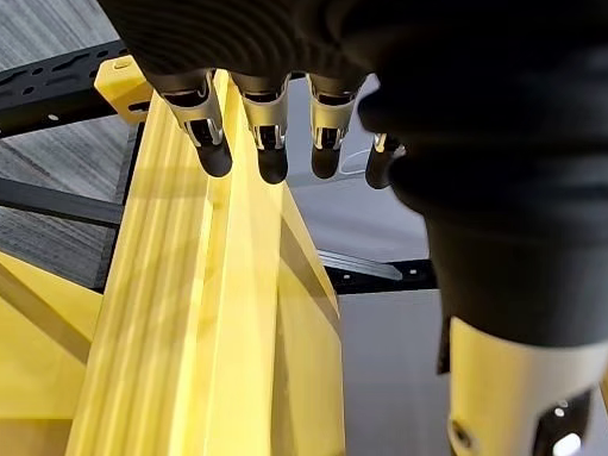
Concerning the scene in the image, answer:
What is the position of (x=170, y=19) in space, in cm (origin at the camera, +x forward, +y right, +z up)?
(8.1, -2.8, 4.3)

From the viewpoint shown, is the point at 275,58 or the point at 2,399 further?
the point at 2,399

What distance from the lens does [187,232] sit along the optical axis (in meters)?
0.182

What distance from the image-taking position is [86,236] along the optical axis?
2.442 ft

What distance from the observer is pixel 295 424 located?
280 millimetres

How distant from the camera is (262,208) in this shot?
0.270 metres

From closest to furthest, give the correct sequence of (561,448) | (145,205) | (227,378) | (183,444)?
(561,448) → (183,444) → (227,378) → (145,205)

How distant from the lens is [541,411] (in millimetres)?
59

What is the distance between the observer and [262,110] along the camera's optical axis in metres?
0.149

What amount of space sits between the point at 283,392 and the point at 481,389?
0.224m

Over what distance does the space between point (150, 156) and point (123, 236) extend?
5.1cm

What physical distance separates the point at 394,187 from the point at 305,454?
0.302 m

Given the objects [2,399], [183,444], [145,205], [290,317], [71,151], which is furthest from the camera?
[71,151]

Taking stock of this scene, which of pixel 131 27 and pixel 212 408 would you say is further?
pixel 212 408

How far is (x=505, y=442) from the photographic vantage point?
6.3cm

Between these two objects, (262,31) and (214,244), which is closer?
(262,31)

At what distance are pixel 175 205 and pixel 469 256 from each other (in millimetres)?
165

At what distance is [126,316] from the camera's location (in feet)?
0.547

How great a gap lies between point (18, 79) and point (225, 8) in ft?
1.033

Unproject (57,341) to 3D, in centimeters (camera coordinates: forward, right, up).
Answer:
(46.4, -32.6, -14.9)

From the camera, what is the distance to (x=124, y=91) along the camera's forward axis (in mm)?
269

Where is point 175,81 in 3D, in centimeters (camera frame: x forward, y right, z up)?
(10.6, -3.6, 4.0)
